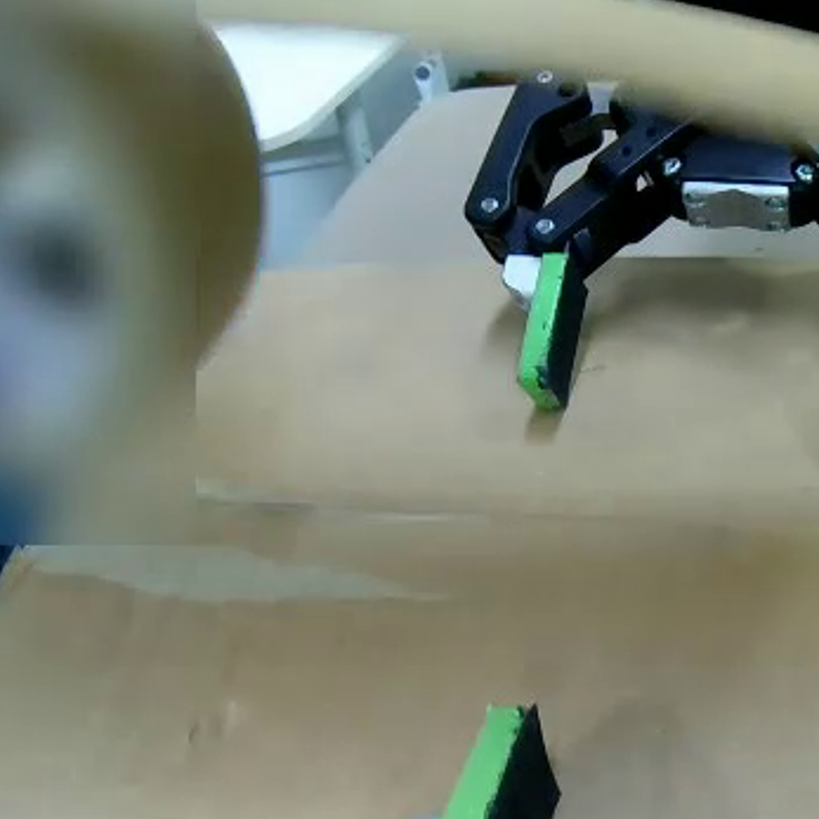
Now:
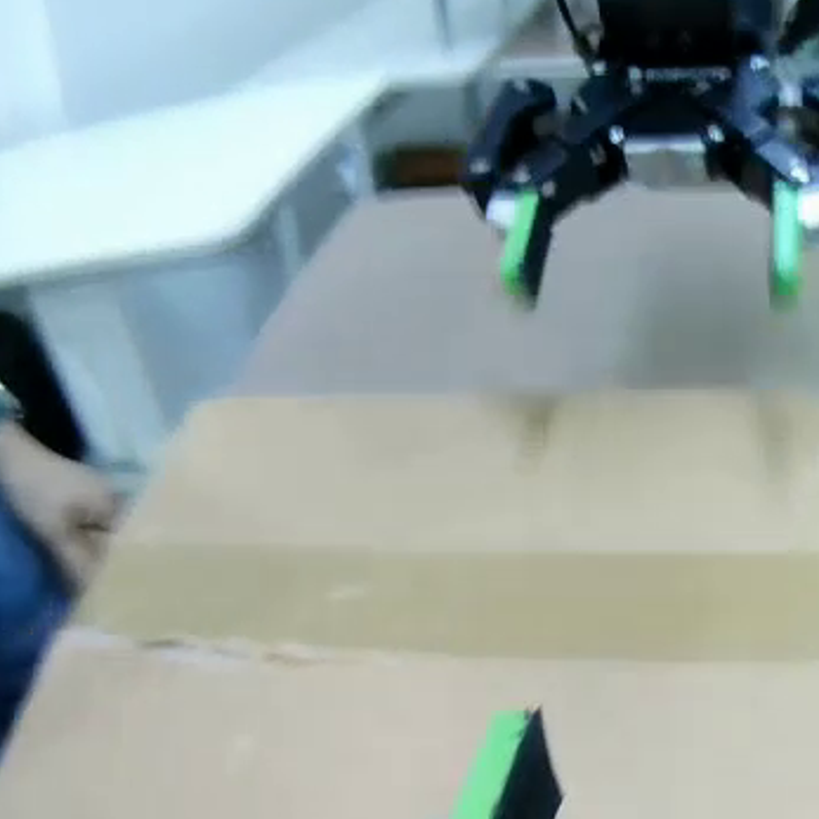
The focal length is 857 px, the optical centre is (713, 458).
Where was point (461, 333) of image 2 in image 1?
hidden
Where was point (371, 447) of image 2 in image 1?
[427, 320]
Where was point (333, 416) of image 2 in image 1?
[382, 286]
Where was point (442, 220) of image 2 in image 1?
hidden
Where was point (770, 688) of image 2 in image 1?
out of view
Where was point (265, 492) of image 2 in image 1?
[289, 375]
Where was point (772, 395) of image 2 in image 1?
out of view
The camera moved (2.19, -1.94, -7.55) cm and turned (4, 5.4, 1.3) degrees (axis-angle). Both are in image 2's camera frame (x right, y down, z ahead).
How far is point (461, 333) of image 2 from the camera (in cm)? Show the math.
In image 1: hidden, so can't triangulate
Depth ≈ 58.1 cm
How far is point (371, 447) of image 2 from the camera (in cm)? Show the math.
In image 1: (427, 320)
Lens distortion: too large to triangulate
Depth ≈ 33.2 cm
